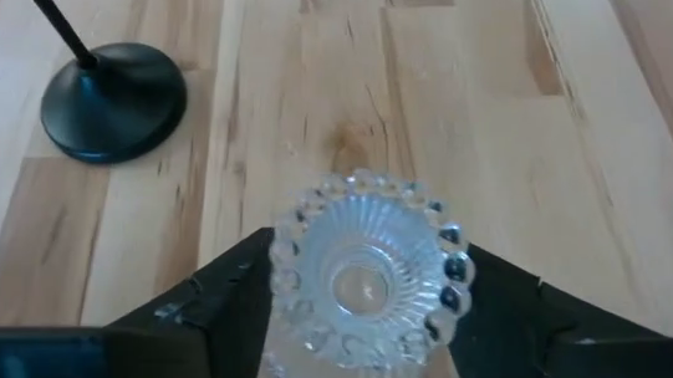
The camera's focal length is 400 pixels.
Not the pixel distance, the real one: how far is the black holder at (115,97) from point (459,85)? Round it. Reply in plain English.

A straight line from the black holder at (115,97) to point (459,85) would be 17 cm long.

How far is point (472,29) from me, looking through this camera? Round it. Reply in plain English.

The distance from the camera to point (472,29) comes out to 22 cm.

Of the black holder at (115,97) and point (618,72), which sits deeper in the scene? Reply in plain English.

Between point (618,72) and the black holder at (115,97), the one that lies farther from the camera is point (618,72).

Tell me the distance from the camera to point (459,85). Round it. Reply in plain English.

Seen from the camera, point (459,85) lies at a depth of 21 cm.

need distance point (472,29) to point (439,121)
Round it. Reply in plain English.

Taking depth into account, point (472,29) and point (439,121) are 7 cm apart.

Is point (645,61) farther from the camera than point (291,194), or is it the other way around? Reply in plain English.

Out of point (645,61) and point (291,194), the one further from the camera is point (645,61).

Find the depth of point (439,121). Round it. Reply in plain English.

Point (439,121) appears at a camera distance of 20 cm.

